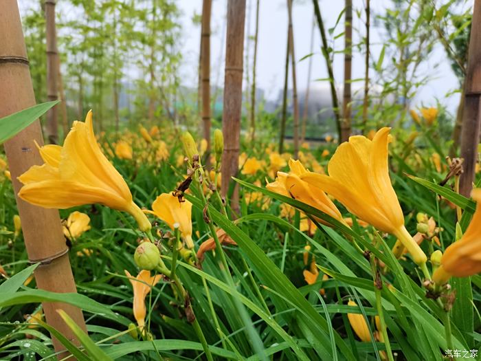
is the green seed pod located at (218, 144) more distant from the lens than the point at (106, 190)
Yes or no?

yes

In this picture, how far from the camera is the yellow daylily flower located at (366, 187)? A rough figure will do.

34 centimetres

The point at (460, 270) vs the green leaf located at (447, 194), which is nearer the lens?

the point at (460, 270)

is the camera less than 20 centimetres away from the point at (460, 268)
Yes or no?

no

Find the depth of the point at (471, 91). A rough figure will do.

49 centimetres

